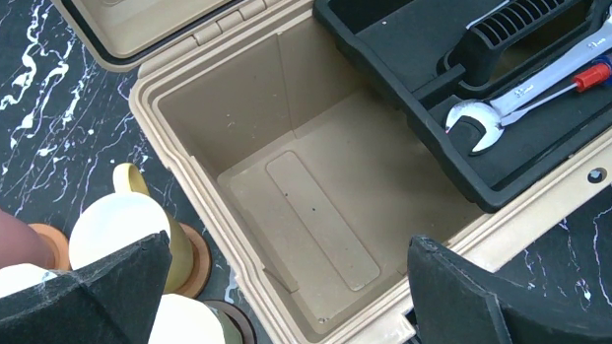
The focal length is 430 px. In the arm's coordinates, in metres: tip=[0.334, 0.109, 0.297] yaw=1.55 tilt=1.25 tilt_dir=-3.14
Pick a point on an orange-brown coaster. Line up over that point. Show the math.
Orange-brown coaster: pixel (52, 236)
Spot straight below the gripper: (314, 319)
Error right in the image: about -0.271 m
Error up in the image: about 0.086 m
Image right, in the arm's axes = (cos(yaw), sin(yaw)) = (cos(1.55), sin(1.55)) = (0.021, 1.000)
Image up, in the arm's axes = (-sin(yaw), cos(yaw)) = (-1.000, 0.021)
Move = error right * image right + error up * image up = -0.271 * (0.021, 1.000) + 0.086 * (-1.000, 0.021) = (-0.092, -0.269) m
New position = tip + move = (0.334, 0.109) + (-0.092, -0.269) = (0.242, -0.160) m
Distance to move = sqrt((-0.092)^2 + (-0.269)^2) = 0.284 m
Lined up already (within 0.02 m)? 0.284 >= 0.02, so no
